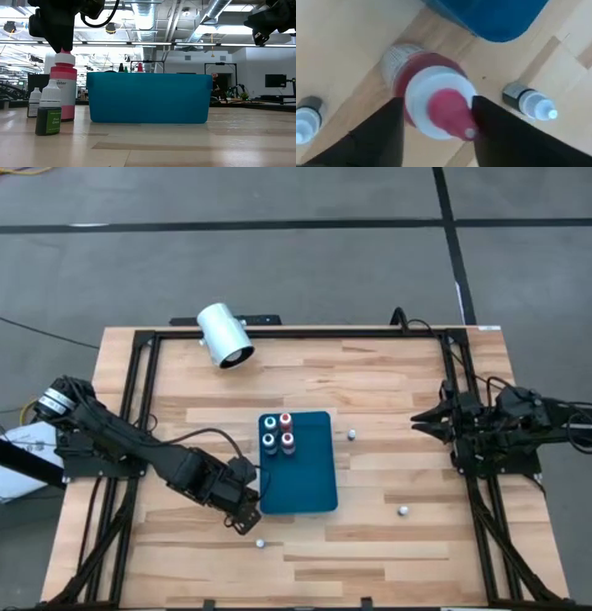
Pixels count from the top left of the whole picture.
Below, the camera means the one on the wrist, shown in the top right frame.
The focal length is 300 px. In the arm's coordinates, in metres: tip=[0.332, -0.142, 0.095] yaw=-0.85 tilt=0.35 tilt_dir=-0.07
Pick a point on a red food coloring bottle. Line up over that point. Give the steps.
Red food coloring bottle: pixel (425, 80)
Going straight down, the gripper lands at: (440, 111)
Gap right in the picture ≈ -0.004 m
Gap up in the picture ≈ 0.011 m
Picture right, in the arm's axes = (cos(yaw), sin(yaw)) = (cos(-0.85), sin(-0.85)) = (0.660, -0.751)
Picture up, in the arm's axes = (-sin(yaw), cos(yaw)) = (0.751, 0.660)
Move = gap right · picture right + gap up · picture up = -0.004 · (0.660, -0.751) + 0.011 · (0.751, 0.660) = (0.006, 0.010) m
Target = tip + move = (0.332, -0.142) + (0.006, 0.010) = (0.338, -0.132) m
Length of the move = √(0.006² + 0.010²) = 0.012 m
Lined up to begin with (within 0.02 m)? 0.012 < 0.02, so yes
